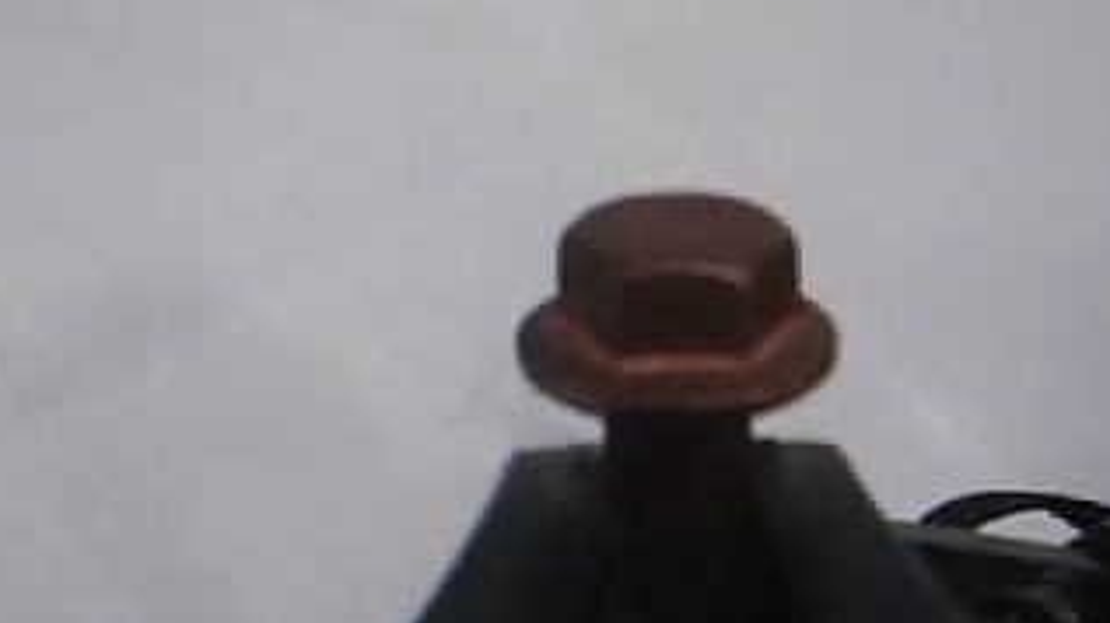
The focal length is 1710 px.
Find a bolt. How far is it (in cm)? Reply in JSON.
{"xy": [677, 313], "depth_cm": 10.5}
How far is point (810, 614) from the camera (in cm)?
9.1
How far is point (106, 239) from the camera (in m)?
0.469
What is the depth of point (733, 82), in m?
0.692
